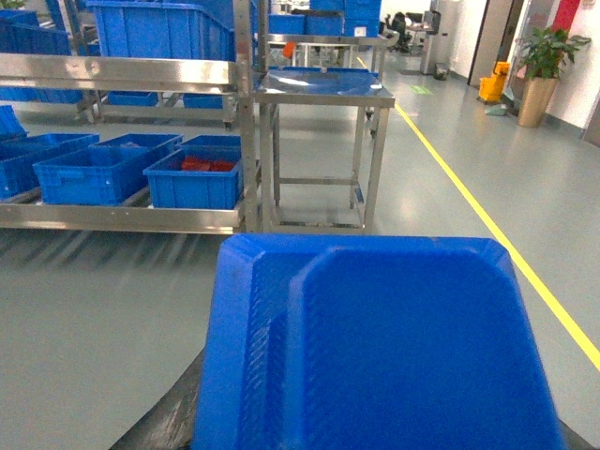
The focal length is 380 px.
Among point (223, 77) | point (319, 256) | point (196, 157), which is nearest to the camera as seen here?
point (319, 256)

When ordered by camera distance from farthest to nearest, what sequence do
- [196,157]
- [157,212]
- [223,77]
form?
[196,157]
[157,212]
[223,77]

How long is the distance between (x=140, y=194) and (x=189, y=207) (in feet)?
0.922

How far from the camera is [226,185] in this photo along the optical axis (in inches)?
58.39

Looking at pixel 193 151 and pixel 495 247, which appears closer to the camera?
pixel 495 247

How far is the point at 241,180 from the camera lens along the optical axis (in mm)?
1642

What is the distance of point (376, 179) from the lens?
64.82 inches

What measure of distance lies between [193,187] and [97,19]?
0.616m

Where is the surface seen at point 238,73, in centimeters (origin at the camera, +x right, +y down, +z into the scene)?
(-24.4, -57.5, 134.0)

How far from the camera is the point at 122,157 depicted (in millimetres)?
1867

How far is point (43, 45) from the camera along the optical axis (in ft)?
5.804

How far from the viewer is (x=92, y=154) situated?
1.827m

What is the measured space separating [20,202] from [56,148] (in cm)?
40.9

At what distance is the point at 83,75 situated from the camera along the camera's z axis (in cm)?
122.8

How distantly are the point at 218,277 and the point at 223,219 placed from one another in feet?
4.844

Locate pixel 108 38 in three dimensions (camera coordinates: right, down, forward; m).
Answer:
(-0.631, -0.624, 1.194)

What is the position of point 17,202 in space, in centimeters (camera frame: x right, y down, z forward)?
(-115.7, -13.0, 150.7)

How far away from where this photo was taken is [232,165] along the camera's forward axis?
70.78 inches

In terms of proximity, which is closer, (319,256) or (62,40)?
(319,256)

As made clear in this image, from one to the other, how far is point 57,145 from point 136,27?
37.93 inches

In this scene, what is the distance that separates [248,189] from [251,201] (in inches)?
2.13

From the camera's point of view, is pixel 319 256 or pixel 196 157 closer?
pixel 319 256

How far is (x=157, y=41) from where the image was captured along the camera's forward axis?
119.5cm
